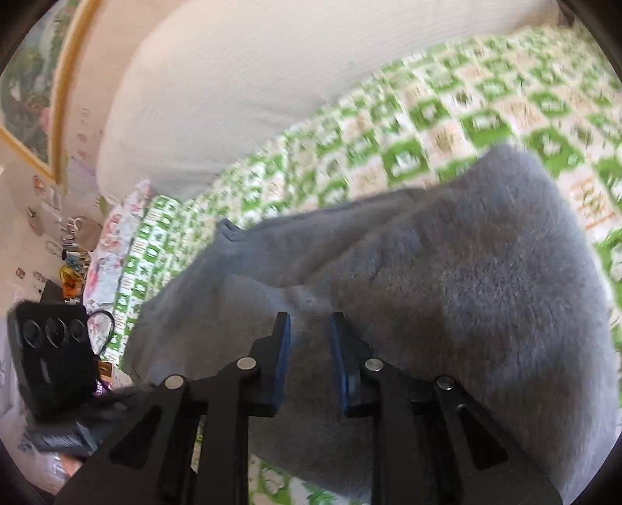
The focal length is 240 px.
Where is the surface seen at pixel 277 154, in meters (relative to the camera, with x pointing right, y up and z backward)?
(-0.046, 0.157, -0.352)

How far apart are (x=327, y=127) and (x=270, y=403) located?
303 millimetres

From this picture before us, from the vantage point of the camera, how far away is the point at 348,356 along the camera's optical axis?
84mm

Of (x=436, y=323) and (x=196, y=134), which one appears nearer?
(x=436, y=323)

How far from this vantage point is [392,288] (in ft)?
0.359

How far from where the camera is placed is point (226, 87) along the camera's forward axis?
1.178ft

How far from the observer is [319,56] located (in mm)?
308

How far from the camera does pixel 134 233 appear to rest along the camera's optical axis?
1.568ft

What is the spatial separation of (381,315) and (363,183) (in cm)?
13.4

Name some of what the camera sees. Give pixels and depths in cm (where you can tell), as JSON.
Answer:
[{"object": "cluttered bedside", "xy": [70, 268]}, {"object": "fuzzy grey pants", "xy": [447, 280], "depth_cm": 9.1}, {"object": "bed", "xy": [233, 78], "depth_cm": 34.4}]

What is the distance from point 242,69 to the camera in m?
0.330

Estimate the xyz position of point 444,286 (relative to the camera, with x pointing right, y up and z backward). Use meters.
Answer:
(0.059, -0.014, -0.091)

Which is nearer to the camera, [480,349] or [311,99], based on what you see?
[480,349]

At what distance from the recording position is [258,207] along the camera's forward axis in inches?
12.99

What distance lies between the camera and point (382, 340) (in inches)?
4.02

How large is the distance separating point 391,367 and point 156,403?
79mm

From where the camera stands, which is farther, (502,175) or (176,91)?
(176,91)

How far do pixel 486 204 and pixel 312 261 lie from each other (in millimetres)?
121
